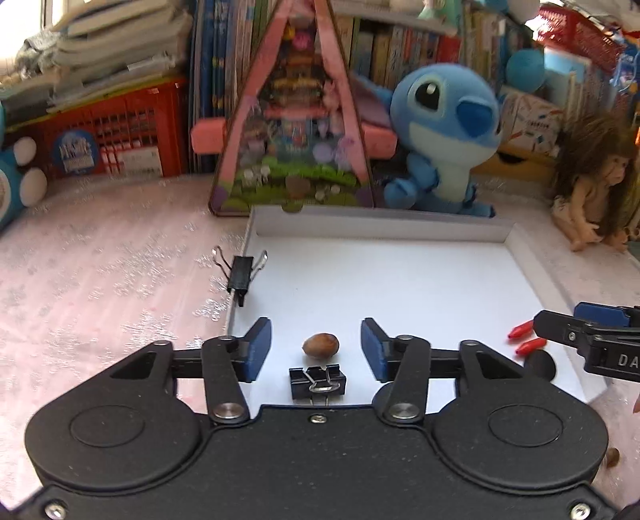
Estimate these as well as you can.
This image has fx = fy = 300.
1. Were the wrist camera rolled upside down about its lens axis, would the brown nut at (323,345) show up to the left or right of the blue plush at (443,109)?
right
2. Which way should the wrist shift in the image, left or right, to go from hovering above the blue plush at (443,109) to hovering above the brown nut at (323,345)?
left
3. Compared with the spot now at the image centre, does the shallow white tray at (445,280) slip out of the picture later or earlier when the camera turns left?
earlier
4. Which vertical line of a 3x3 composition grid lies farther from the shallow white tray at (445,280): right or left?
left
